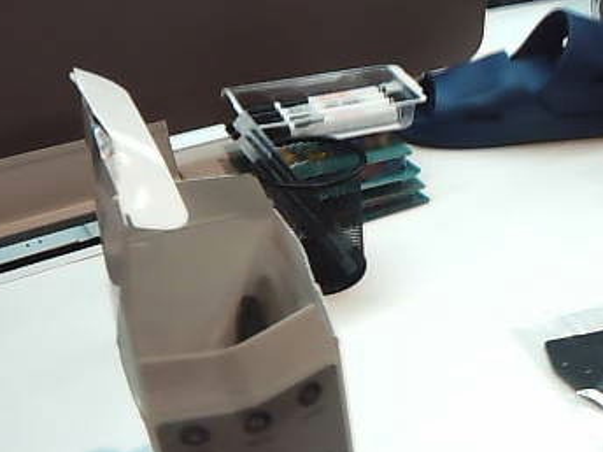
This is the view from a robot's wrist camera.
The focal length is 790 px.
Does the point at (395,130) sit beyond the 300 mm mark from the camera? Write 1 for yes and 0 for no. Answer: 1
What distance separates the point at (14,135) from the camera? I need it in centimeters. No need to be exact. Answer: 77 cm
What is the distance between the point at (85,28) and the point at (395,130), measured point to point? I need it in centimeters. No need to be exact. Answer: 29 cm
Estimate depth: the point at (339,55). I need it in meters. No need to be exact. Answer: 0.89 m
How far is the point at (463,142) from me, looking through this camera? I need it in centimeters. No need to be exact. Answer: 83 cm
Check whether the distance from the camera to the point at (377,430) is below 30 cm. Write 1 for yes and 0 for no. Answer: 0
